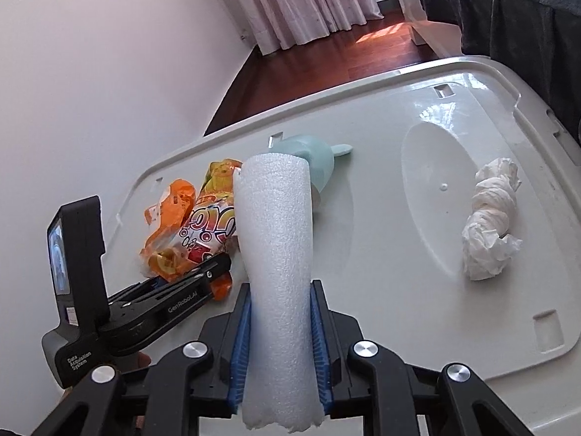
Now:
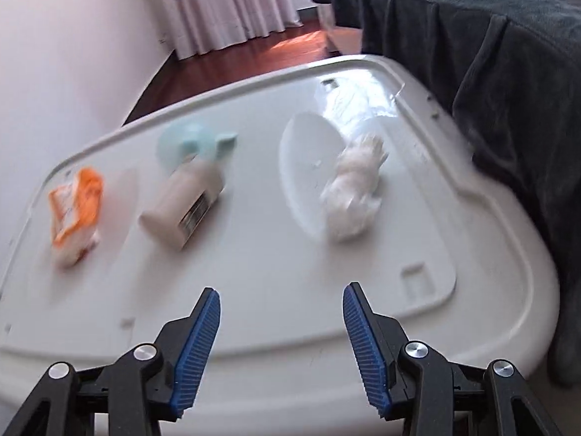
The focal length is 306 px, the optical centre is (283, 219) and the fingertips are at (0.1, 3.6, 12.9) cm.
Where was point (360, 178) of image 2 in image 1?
[502, 213]
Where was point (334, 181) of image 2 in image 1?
[475, 215]
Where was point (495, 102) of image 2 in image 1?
out of view
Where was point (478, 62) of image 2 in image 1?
out of view
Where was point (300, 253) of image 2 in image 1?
[433, 291]
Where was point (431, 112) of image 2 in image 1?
[552, 130]
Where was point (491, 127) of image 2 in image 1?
out of view
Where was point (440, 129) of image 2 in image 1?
[564, 150]
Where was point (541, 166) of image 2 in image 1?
out of view
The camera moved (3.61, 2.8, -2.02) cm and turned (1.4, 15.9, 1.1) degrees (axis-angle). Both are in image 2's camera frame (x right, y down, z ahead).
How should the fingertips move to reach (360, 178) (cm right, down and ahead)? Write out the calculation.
Same point in image 1: (502, 213)
Lens distortion: noticeable, but triangulation still works here
Without the rotation = (502, 213) rotated by (-1.4, -15.9, -1.1) degrees = (392, 218)
Shift in y = 218 − 178 = 40 px
Pixels from centre = 218 − 219 = -1 px
Depth = (focal length × move down − pixels from centre × move ahead) ÷ shift = (306 × 2.8 − (-1) × (-2.02)) ÷ 40 = (856.8 − 2.02) ÷ 40 = 854.78 ÷ 40 = 21.4 cm
Right of the camera ≈ 5.5 cm
Down from the camera ≈ -3.0 cm
From the fingertips = (right, down, depth) − fingertips = (5.5, -3.0, 21.4) − (0.1, 3.6, 12.9) = (5.4, -6.6, 8.5) cm
Would closing now pinch that exact spot? no
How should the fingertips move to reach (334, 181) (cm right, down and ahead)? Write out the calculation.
Same point in image 1: (475, 215)
Lens distortion: noticeable, but triangulation still works here
Without the rotation = (475, 215) rotated by (-1.4, -15.9, -1.1) degrees = (372, 220)
Shift in y = 220 − 181 = 39 px
Pixels from centre = 220 − 219 = 1 px
Depth = (focal length × move down − pixels from centre × move ahead) ÷ shift = (306 × 2.8 − 1 × (-2.02)) ÷ 39 = (856.8 − (-2.02)) ÷ 39 = 858.82 ÷ 39 = 22.0 cm
Right of the camera = (x − centre x) × depth ÷ focal length = (334 − 283) × 22.0 ÷ 306 = 3.7 cm
Down from the camera = (y − centre y) × depth ÷ focal length = (181 − 219) × 22.0 ÷ 306 = -2.7 cm
From the fingertips = (right, down, depth) − fingertips = (3.7, -2.7, 22.0) − (0.1, 3.6, 12.9) = (3.6, -6.3, 9.1) cm
Would closing now pinch that exact spot? no
